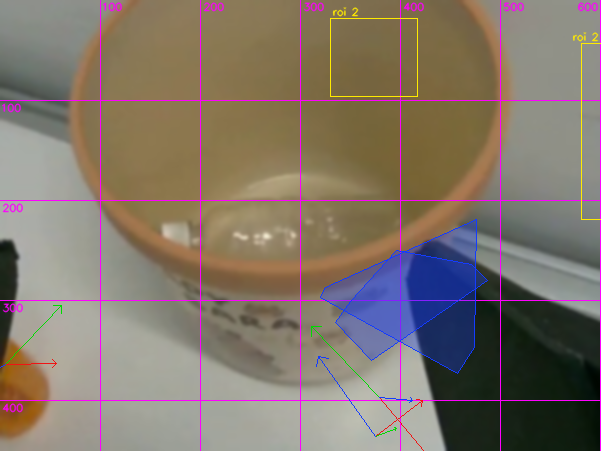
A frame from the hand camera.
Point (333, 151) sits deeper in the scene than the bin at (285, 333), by 15.8 cm.
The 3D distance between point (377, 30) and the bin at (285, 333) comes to 20.5 cm.
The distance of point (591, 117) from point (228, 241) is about 27.7 cm.
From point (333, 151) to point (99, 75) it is 22.8 cm.
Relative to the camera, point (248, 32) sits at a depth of 48.0 cm.
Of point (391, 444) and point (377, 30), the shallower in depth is point (377, 30).
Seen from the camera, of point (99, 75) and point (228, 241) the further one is point (228, 241).
